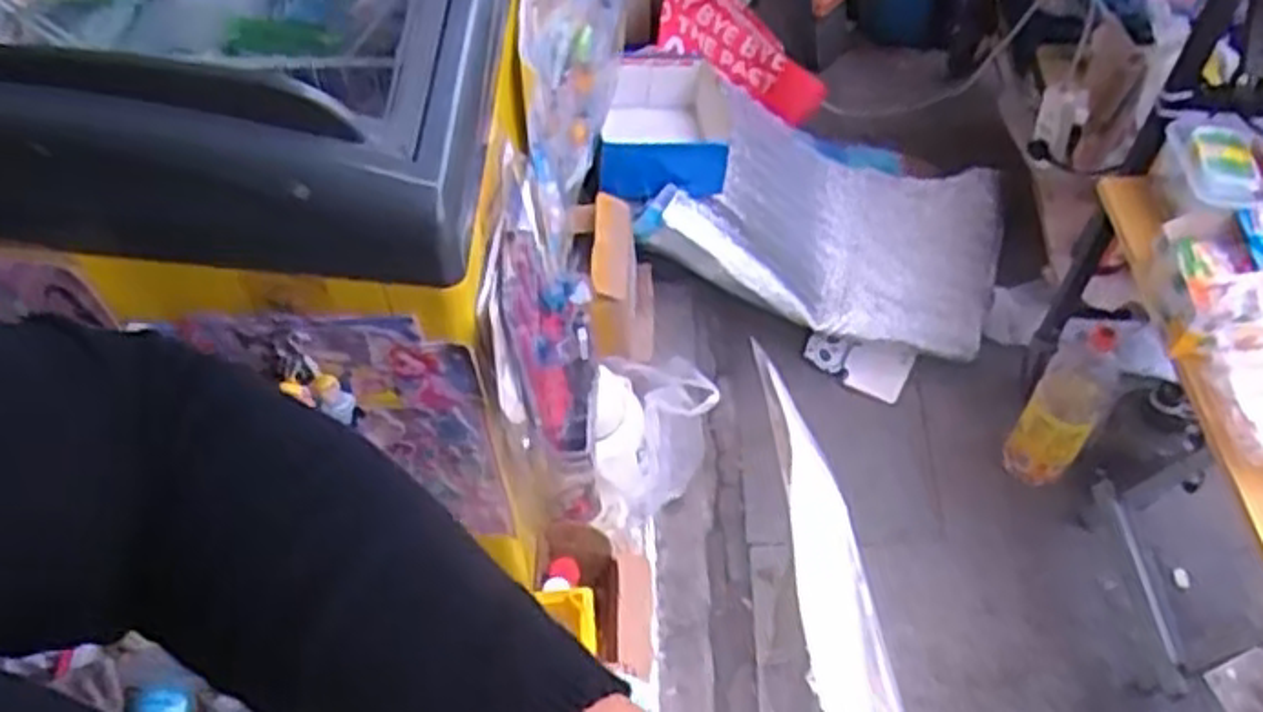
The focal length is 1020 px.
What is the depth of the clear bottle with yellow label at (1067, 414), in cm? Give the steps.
Opposite edges: (1112, 327), (1022, 481)
Actual size ≈ 25.0 cm
Size in the image = √((1112 − 1022)² + (481 − 327)²) = 178 px
Depth = focal length × actual size ÷ size in the image = 1020 × 25.0 ÷ 178 = 143.3 cm
